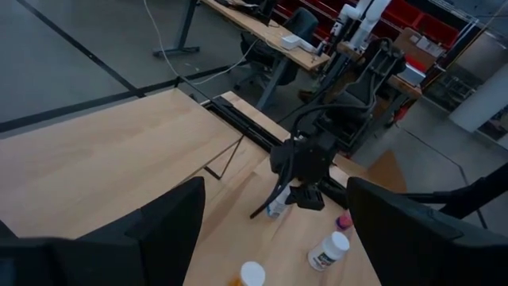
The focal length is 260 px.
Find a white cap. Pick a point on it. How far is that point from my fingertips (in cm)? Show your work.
Where the fingertips would meet: at (279, 190), depth ≈ 11.0 cm
White cap: at (252, 274), depth ≈ 43.5 cm
Ahead = object depth − fingertip depth = 43.5 − 11.0 = 32.5 cm
Right of the fingertips ≈ -1.5 cm
Down from the fingertips ≈ 20.1 cm
Straight-line distance = √(ahead² + right² + down²) = √(32.5² + (-1.5)² + 20.1²) = 38.2 cm
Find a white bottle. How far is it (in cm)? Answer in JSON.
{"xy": [330, 249], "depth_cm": 53.8}
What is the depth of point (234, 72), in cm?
330.1
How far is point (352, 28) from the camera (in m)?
2.175
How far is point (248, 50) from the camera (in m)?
2.773
